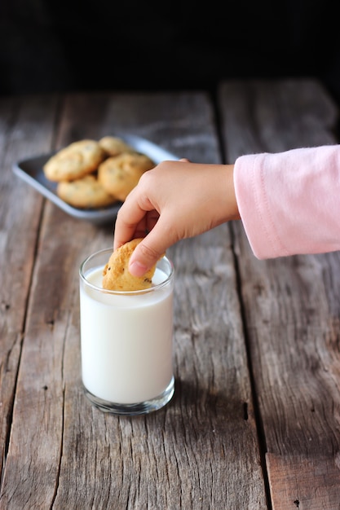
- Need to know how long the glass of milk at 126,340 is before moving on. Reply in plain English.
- around 0.115 metres
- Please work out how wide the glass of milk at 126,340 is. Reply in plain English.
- Probably around 0.063 metres.
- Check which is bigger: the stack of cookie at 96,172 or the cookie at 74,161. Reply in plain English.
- The stack of cookie, at its longest.
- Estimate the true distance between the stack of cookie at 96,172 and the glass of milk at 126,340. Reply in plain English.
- Straight line: 0.303 metres.
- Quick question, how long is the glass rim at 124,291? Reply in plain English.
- 0.061 metres end to end.
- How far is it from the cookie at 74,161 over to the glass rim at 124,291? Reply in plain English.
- Around 0.290 metres.
